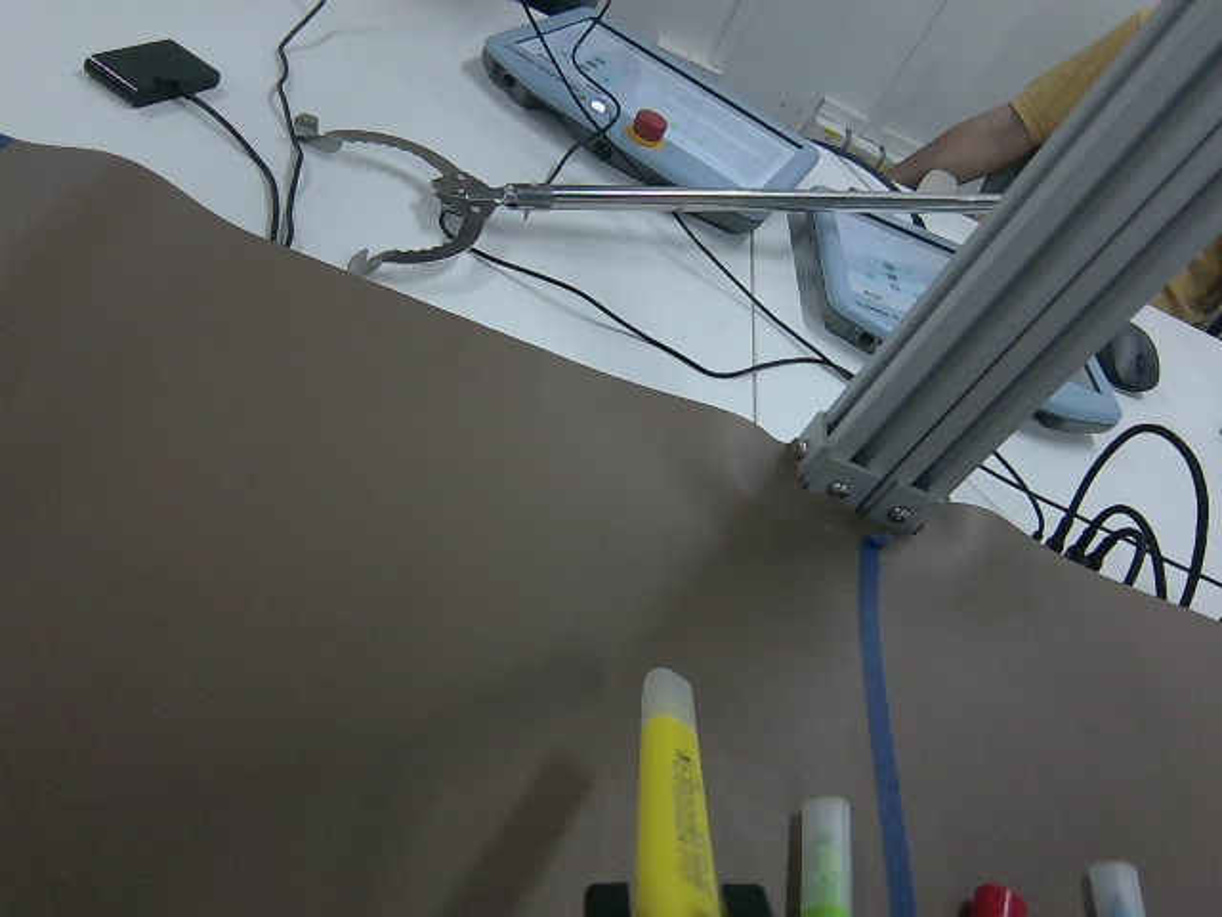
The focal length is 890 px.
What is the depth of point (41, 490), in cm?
26.7
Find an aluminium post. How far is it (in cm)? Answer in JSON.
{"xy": [993, 346], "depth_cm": 34.8}
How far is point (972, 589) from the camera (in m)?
0.413
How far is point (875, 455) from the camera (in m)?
0.391
